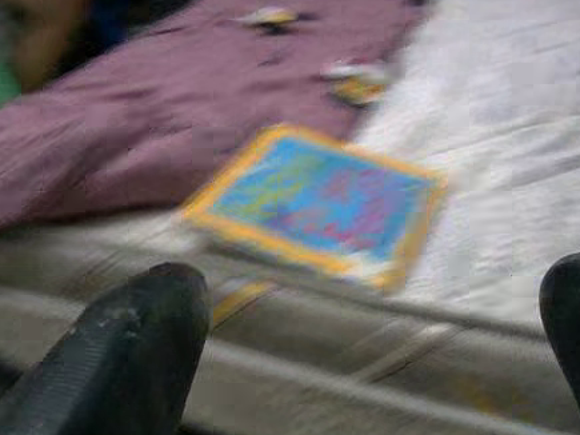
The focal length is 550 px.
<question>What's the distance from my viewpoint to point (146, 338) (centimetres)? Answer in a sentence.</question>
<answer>The depth is 7.3 cm.</answer>
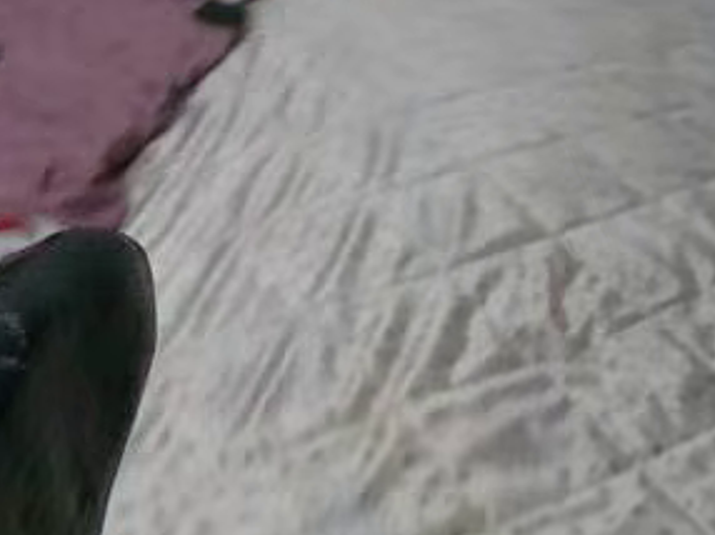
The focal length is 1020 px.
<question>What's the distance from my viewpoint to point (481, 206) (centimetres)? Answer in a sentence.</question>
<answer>The depth is 72.8 cm.</answer>
